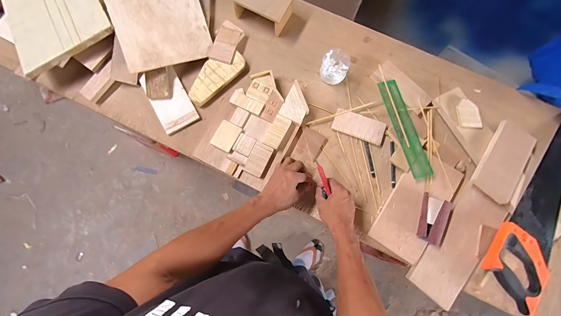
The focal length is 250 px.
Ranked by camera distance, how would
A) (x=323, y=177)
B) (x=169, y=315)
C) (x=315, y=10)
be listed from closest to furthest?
(x=169, y=315) → (x=323, y=177) → (x=315, y=10)

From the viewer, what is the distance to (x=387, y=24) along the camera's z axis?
98.3 cm

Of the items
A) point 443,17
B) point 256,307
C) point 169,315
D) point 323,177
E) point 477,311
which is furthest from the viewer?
point 477,311

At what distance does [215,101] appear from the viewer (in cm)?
63.1

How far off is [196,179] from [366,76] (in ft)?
3.411

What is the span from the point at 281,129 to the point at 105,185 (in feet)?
3.902

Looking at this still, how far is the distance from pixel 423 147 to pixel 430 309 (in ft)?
3.612

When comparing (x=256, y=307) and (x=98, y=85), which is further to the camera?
(x=98, y=85)

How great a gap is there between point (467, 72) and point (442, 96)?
0.134m

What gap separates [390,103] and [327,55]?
19.7 centimetres

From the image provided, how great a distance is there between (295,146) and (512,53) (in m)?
0.822

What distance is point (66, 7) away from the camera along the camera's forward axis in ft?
1.982

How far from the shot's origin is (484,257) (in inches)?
21.16

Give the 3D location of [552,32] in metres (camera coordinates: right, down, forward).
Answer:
(0.791, -0.362, 0.728)

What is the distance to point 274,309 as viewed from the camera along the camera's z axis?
33.3cm

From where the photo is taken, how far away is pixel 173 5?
626mm

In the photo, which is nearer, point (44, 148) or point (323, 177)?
point (323, 177)

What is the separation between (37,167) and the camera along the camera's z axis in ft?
4.279

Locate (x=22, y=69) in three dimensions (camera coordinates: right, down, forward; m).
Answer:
(-0.615, -0.210, 0.598)

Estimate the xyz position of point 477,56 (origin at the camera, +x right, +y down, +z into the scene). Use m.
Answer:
(0.706, -0.365, 0.900)

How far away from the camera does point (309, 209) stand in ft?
1.941

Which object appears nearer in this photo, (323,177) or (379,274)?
(323,177)

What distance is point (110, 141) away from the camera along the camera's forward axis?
1.353 metres
